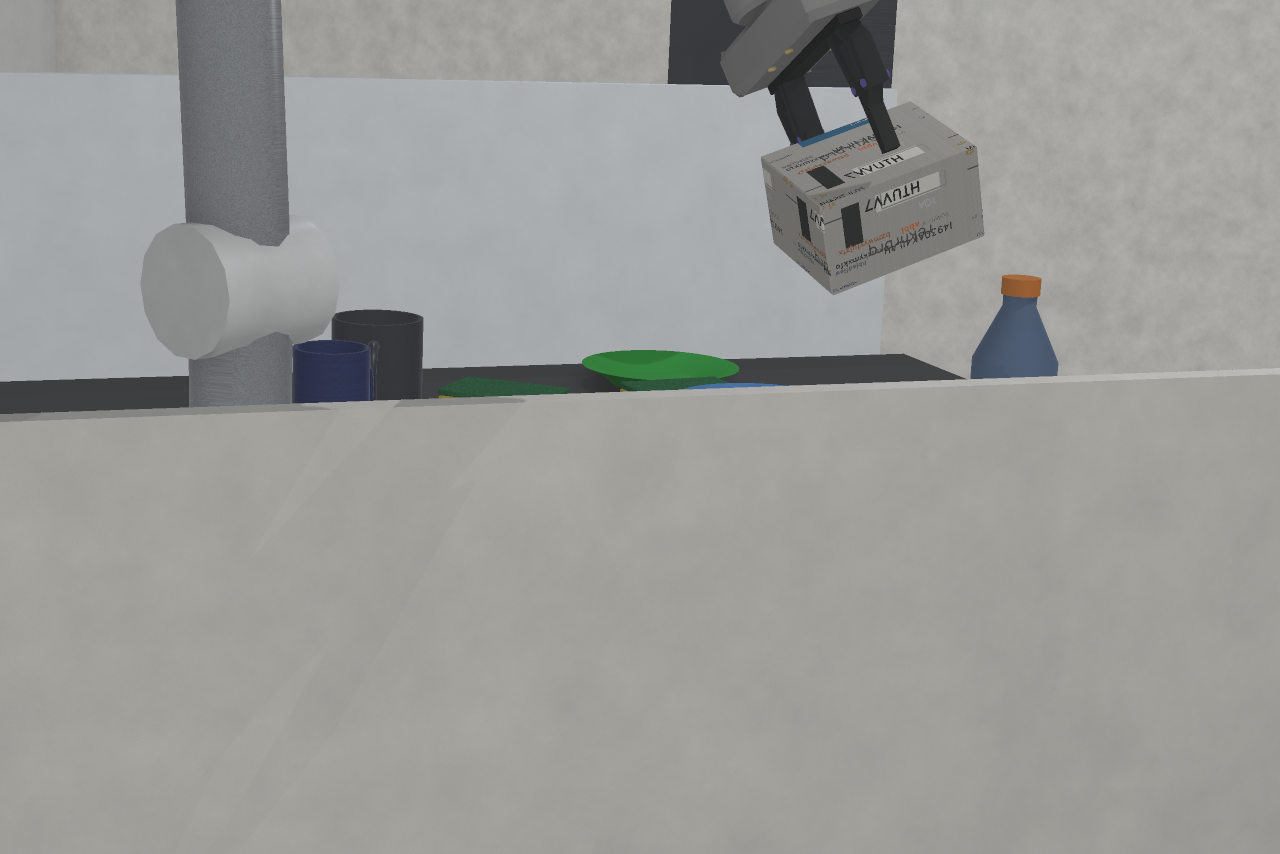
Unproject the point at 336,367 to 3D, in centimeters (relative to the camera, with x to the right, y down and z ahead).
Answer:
(-25.2, -4.9, 175.8)

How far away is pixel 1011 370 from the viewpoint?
160.7cm

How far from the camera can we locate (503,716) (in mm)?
1320

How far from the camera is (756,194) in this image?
2442mm

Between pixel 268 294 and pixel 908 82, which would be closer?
pixel 268 294

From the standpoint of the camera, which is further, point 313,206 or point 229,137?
point 313,206

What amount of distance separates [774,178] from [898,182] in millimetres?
74

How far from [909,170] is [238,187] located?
54.7 cm

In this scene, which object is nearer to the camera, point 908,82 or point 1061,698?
point 1061,698

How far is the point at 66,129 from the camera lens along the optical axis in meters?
2.153

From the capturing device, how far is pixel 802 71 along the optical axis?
1.222m

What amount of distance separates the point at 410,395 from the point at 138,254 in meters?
0.426

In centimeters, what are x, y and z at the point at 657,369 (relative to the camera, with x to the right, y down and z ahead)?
(1.9, -6.2, 227.8)

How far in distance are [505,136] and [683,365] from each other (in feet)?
1.053

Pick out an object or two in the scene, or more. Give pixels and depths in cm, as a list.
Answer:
- plate (657, 365): 228.3 cm

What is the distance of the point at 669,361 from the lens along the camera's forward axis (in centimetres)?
228.9

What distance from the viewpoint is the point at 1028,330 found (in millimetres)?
1613

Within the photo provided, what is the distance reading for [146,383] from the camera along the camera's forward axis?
2.124 meters
